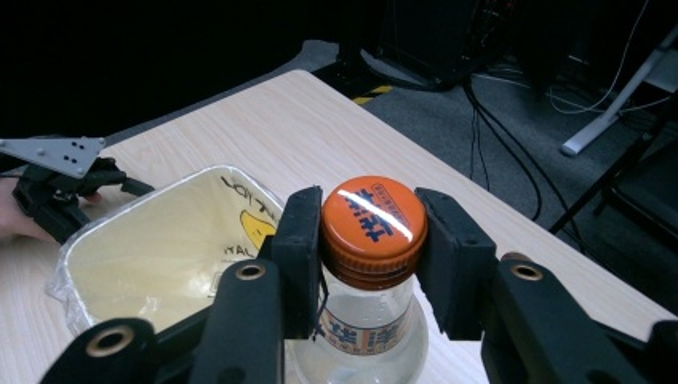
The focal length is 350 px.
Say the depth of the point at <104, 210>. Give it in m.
Roughly 0.46 meters from the viewpoint.
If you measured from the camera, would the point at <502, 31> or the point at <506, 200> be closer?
That's the point at <506, 200>.
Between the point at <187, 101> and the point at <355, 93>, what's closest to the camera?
The point at <187, 101> is closer to the camera.
